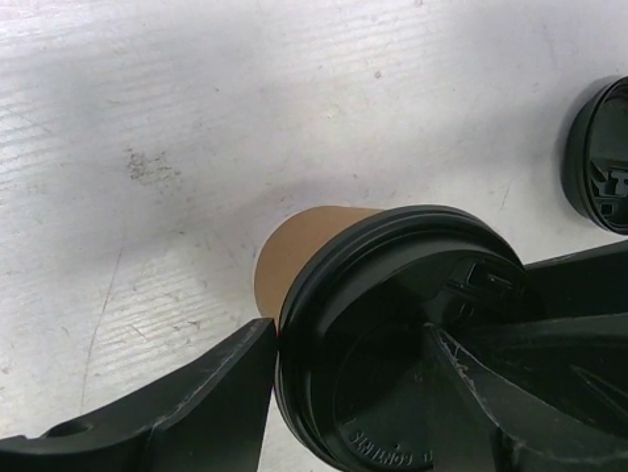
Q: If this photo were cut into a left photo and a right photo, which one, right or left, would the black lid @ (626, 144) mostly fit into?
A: Right.
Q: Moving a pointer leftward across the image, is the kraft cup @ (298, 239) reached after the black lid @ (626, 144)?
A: Yes.
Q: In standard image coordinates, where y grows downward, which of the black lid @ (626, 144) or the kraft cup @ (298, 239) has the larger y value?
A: The kraft cup.
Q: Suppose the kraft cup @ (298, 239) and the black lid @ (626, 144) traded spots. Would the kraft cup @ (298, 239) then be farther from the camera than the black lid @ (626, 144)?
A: Yes.
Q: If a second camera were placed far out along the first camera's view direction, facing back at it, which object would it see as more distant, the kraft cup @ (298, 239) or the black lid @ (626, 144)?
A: The kraft cup.
